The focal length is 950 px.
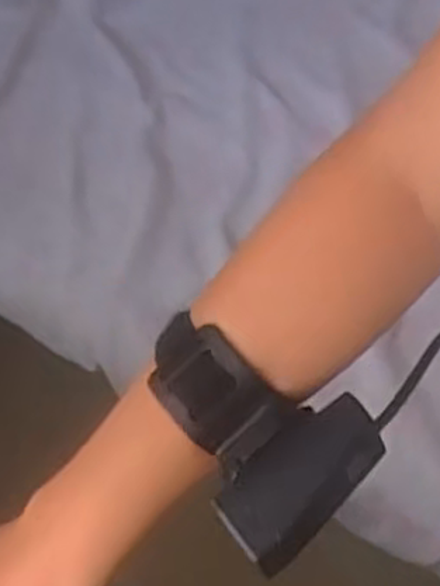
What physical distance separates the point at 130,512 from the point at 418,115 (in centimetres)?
19.1

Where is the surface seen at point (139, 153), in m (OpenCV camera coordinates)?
(-0.102, -0.176, 1.197)

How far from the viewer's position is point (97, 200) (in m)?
1.182

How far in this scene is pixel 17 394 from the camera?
1721mm

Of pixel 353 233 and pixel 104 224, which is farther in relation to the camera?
pixel 104 224

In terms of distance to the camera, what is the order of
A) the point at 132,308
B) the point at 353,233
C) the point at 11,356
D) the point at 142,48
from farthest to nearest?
1. the point at 11,356
2. the point at 142,48
3. the point at 132,308
4. the point at 353,233

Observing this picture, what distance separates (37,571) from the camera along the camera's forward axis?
15.40 inches

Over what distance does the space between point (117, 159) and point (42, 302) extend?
0.213 m

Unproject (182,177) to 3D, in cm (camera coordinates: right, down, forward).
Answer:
(-4.8, -14.3, 117.4)

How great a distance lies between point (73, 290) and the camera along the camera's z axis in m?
1.118

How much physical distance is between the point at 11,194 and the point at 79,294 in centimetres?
17.4

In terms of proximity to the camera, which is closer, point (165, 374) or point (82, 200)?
point (165, 374)

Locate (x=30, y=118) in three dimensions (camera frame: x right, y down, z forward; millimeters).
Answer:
(-252, -231, 1250)

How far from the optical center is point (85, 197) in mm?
1183

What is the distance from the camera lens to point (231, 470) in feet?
1.270

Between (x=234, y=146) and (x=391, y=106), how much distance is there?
83.0 centimetres

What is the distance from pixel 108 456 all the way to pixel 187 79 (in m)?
0.969

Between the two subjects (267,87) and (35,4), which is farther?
(35,4)

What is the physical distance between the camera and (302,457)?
1.239ft

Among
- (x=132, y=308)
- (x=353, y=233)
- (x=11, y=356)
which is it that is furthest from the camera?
(x=11, y=356)

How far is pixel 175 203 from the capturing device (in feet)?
3.824

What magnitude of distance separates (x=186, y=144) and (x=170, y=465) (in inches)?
33.34

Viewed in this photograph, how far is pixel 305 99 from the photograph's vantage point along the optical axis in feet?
3.920
